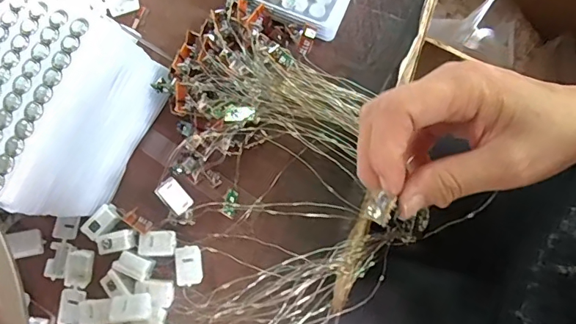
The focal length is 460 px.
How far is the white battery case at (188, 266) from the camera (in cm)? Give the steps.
Endpoints: (188, 245), (188, 287)
Actual span ≈ 3.1 cm
Span in pixels = 287 - 245 = 42 px
Distance from the camera = focal length * actual span / span in pixels = 460 * 3.1 / 42 = 34.0 cm
